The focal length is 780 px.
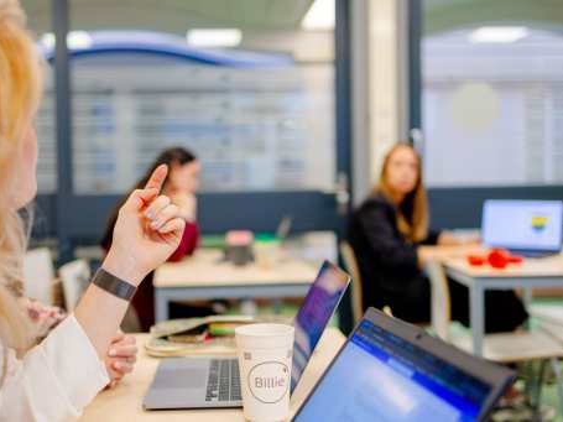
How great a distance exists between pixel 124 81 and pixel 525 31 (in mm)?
2671

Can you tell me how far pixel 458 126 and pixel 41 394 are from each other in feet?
14.4

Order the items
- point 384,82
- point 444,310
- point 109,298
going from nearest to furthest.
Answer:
point 109,298
point 444,310
point 384,82

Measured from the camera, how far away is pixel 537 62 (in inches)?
201

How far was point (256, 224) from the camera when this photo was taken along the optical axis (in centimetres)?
518

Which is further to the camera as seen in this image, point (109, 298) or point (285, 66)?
point (285, 66)

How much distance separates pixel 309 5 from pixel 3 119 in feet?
15.4

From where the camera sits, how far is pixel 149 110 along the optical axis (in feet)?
17.3

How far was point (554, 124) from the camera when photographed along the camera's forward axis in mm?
5137

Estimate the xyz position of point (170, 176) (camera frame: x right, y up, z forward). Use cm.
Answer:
(-61, 19, 423)

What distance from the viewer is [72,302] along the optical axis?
3036mm

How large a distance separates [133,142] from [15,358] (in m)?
4.09

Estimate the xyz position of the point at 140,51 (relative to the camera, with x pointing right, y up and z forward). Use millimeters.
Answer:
(-954, 1080, 5218)

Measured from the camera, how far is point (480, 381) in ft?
2.42

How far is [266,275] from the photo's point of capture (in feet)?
11.8

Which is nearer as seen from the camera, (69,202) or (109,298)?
(109,298)

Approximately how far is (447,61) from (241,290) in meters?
2.51

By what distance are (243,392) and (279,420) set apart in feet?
0.24

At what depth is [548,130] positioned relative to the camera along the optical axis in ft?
16.9

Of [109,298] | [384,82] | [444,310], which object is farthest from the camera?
[384,82]

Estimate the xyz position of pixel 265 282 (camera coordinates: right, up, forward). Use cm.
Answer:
(-7, -31, 340)

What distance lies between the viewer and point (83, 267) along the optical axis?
11.1ft

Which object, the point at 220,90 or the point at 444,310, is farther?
the point at 220,90
